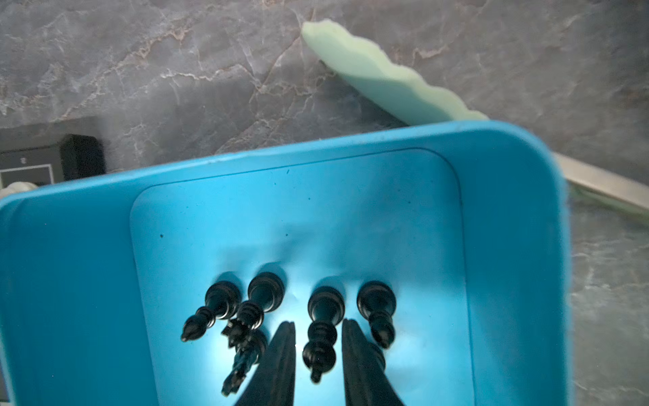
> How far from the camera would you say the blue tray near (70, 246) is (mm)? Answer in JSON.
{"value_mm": 101}
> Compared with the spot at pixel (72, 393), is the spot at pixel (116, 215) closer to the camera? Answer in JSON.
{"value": false}
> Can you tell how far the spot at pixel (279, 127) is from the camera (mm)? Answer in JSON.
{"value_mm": 121}
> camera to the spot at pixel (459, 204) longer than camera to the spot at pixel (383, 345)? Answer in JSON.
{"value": true}
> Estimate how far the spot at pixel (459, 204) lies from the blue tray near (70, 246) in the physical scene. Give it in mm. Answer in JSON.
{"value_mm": 181}
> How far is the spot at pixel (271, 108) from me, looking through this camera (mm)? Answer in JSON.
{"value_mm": 121}
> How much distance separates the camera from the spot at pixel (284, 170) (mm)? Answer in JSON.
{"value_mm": 119}
